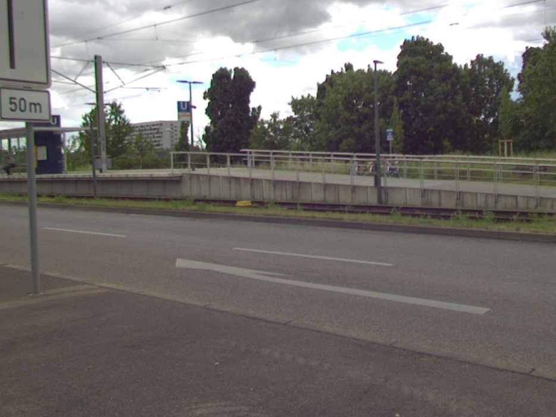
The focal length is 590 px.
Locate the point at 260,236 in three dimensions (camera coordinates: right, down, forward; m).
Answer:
(-0.33, 0.51, 11.49)

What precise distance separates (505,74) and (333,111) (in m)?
15.0

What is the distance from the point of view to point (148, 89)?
116 feet

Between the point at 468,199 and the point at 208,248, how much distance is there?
10446 mm

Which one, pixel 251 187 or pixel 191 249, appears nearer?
pixel 191 249

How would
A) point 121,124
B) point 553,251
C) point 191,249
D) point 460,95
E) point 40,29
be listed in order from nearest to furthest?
point 40,29 → point 553,251 → point 191,249 → point 460,95 → point 121,124

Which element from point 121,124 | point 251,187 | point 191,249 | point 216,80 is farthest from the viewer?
point 216,80

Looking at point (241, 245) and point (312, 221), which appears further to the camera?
point (312, 221)

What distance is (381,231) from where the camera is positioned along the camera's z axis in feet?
38.5

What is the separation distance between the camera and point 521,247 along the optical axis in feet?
30.5

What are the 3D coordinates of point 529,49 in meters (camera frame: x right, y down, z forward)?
(19.37, -11.87, 43.95)

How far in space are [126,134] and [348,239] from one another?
47.3m

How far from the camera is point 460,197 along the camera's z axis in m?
17.9

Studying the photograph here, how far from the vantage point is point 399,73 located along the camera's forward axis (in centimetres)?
4457

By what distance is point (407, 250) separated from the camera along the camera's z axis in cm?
949

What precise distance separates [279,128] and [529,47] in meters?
20.2

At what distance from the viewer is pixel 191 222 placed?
561 inches

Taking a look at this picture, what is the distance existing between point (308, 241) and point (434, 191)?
30.1 feet

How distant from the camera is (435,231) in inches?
441

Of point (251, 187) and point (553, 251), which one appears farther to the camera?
point (251, 187)

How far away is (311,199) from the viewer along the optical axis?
71.3ft

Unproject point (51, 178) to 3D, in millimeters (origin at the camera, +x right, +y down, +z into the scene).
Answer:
(-11880, -1589, 31816)

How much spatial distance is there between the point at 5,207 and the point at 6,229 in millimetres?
7853
